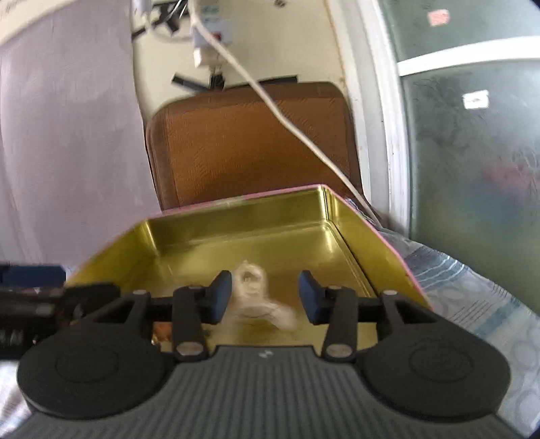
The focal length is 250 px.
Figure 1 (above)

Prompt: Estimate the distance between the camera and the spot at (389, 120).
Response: around 13.6 inches

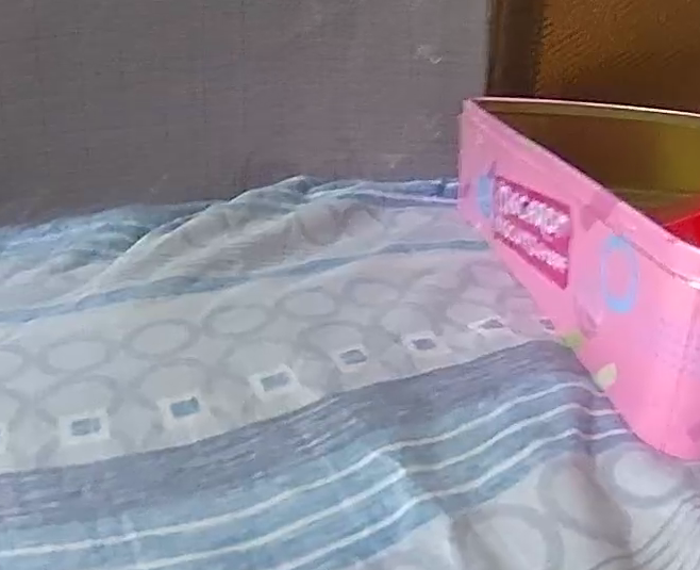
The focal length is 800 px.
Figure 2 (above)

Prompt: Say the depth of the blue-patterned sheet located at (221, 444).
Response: around 8.9 inches

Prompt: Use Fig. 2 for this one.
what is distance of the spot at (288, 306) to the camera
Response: around 12.7 inches

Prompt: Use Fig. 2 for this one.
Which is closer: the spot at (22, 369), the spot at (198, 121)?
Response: the spot at (22, 369)

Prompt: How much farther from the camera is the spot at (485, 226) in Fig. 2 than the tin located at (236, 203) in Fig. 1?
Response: 2.3 inches

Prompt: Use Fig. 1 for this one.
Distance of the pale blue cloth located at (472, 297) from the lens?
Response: around 6.0 inches

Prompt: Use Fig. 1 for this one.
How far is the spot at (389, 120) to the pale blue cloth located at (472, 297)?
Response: around 11.6 inches

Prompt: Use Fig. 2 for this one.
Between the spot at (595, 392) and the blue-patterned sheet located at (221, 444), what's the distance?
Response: around 5.2 inches

